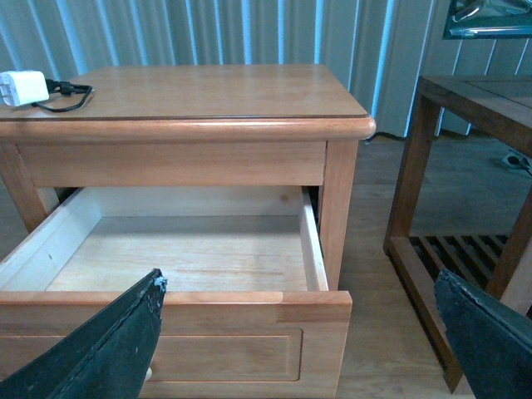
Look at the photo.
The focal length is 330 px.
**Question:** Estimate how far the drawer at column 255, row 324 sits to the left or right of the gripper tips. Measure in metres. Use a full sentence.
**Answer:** Seen from the wrist camera, the drawer at column 255, row 324 is offset from the fingertips by 0.017m to the left.

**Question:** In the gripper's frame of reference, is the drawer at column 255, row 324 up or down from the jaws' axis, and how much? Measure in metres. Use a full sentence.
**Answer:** For the arm to point straight at the drawer at column 255, row 324, its up/down shift in the tool frame is 0.157m down.

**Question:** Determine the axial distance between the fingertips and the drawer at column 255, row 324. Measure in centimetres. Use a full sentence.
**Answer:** The drawer at column 255, row 324 lies ahead of the gripper tips, along the gripper axis, by 11.3cm.

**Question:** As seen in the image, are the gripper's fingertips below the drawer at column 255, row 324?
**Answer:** No.

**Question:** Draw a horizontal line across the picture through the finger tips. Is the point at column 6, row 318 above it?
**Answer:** No.

